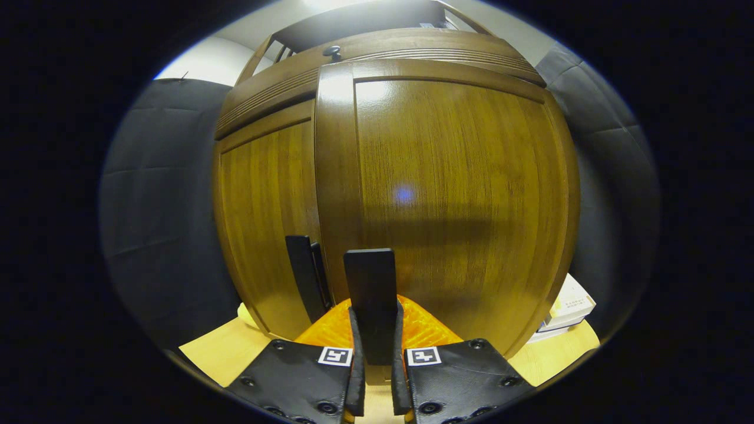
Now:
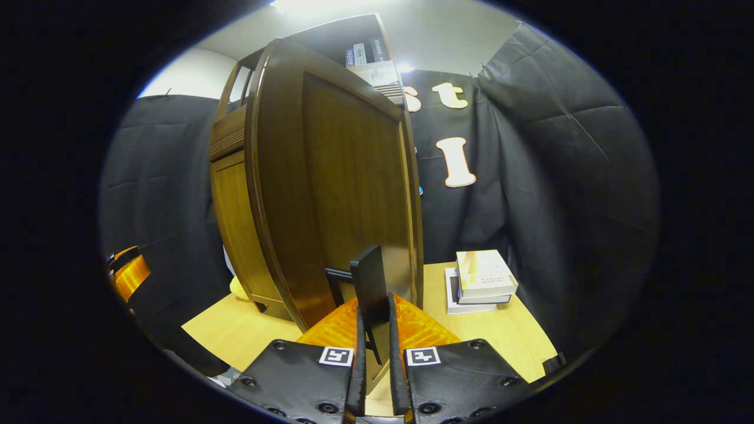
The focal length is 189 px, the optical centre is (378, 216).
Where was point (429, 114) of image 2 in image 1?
hidden
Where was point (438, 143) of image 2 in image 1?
hidden
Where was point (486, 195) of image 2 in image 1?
hidden
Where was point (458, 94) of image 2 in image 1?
hidden
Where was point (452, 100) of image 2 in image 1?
hidden
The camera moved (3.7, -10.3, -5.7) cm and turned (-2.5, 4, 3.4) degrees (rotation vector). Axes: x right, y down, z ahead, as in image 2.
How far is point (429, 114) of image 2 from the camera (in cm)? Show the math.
Match in image 1: hidden, so can't triangulate
Depth by eye: about 101.4 cm
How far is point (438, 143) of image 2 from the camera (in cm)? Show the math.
Match in image 1: hidden, so can't triangulate
Depth by eye: about 102.0 cm
